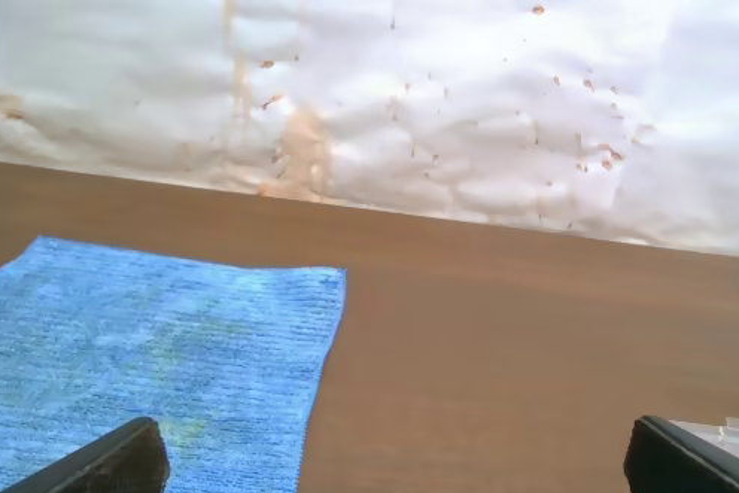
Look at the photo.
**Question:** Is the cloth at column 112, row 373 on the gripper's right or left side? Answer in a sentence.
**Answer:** Pretty sure it's left.

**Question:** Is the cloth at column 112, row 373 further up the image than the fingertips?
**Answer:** Yes.

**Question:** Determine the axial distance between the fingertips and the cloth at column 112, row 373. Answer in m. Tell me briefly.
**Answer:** 0.179 m ahead.

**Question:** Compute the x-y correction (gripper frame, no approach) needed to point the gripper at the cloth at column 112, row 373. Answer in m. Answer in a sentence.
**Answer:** Shift 0.199 m to the left and 0.135 m down.

